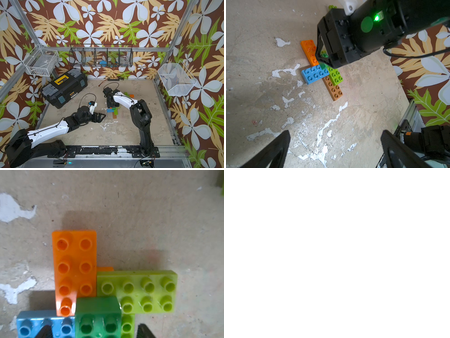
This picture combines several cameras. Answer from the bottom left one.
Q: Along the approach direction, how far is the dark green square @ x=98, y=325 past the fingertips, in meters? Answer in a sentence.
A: Along where the gripper points, the separation between its tips and the dark green square @ x=98, y=325 is 0.008m.
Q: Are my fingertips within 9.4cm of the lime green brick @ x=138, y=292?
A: Yes
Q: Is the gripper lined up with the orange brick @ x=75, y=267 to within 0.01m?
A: No
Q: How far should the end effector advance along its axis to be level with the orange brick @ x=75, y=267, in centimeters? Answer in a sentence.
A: The remaining forward travel before the fingers are even with the orange brick @ x=75, y=267 is 3.3cm.
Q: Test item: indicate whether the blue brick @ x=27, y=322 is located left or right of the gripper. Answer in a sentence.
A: The side of the gripper that the blue brick @ x=27, y=322 is on is the left.
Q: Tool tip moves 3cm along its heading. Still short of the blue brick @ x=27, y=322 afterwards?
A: No
